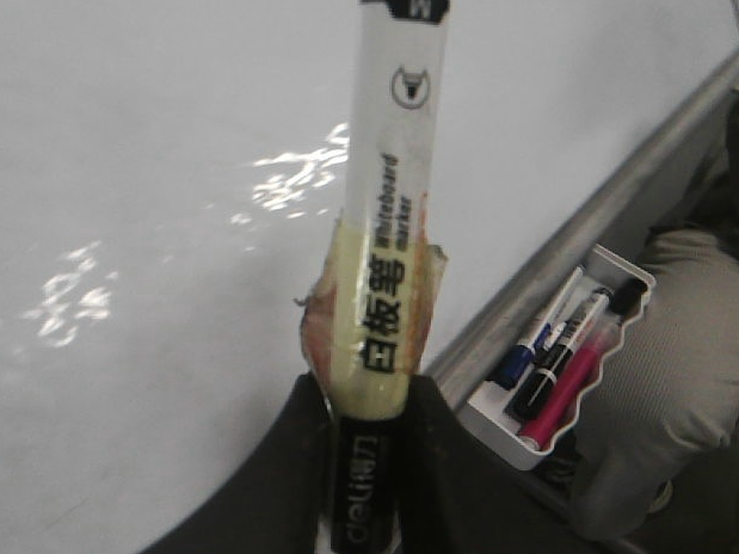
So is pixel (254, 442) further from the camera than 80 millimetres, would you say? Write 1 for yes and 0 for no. 1
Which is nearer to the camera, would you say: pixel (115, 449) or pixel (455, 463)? That's pixel (455, 463).
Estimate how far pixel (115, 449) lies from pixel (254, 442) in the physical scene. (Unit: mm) Approximately 36 millimetres.
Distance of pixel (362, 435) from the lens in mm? Maybe 97 millimetres.
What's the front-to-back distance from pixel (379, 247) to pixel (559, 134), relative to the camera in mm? Depth difference is 187 millimetres.
